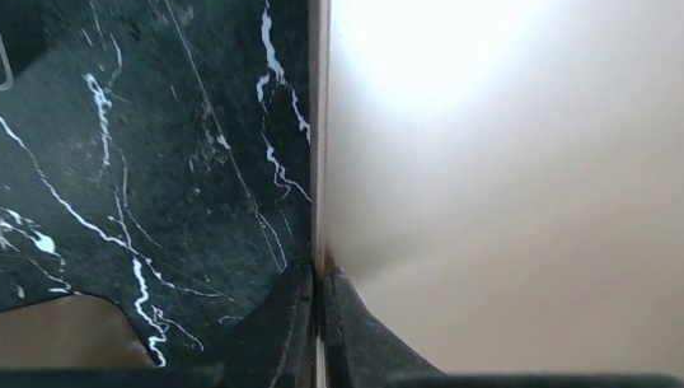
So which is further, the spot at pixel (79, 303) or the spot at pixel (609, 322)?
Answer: spot at pixel (609, 322)
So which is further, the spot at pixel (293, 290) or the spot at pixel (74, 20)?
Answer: spot at pixel (74, 20)
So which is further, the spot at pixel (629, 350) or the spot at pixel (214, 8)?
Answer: spot at pixel (629, 350)
